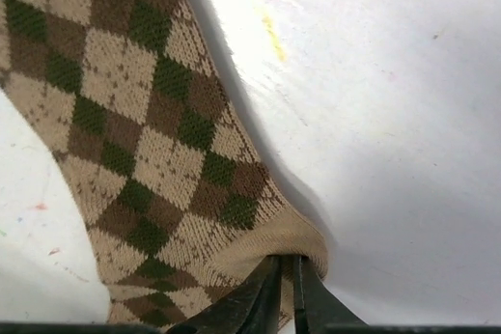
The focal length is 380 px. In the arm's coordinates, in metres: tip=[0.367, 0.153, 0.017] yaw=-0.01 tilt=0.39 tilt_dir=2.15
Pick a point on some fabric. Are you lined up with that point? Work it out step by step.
Fabric: pixel (104, 66)
Spot straight below the gripper: (286, 261)
Error right in the picture ~ -0.059 m
Error up in the picture ~ 0.070 m
Picture right, in the arm's axes = (cos(yaw), sin(yaw)) = (cos(-0.01), sin(-0.01)) = (1.000, -0.010)
Picture up, in the arm's axes = (-sin(yaw), cos(yaw)) = (0.010, 1.000)
Move = error right * picture right + error up * picture up = -0.059 * (1.000, -0.010) + 0.070 * (0.010, 1.000) = (-0.058, 0.071) m
New position = tip + move = (0.367, 0.153) + (-0.058, 0.071) = (0.309, 0.224) m
Length of the move = sqrt((-0.058)**2 + 0.071**2) = 0.092 m
Lined up (within 0.02 m)? 0.092 >= 0.02, so no
